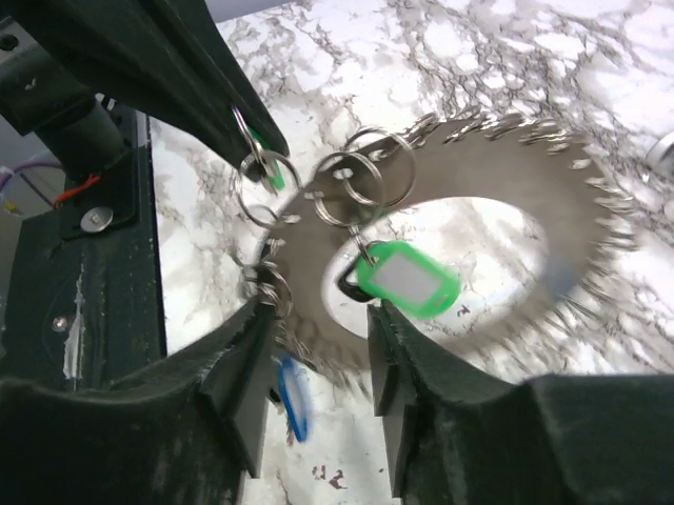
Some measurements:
What's the depth to the surface at (61, 24)?
a. 114 mm
b. 80 mm
a. 114 mm
Farther one, the surface at (146, 243) or the surface at (317, 461)?
a. the surface at (317, 461)
b. the surface at (146, 243)
b. the surface at (146, 243)
I'm trying to figure out how much farther back the surface at (463, 82) is than the surface at (34, 274). Any idea?
a. 129 mm
b. 77 mm
b. 77 mm
Please tell me whether the surface at (388, 102) or the surface at (626, 368) is farther from the camera.
a. the surface at (626, 368)
b. the surface at (388, 102)
b. the surface at (388, 102)
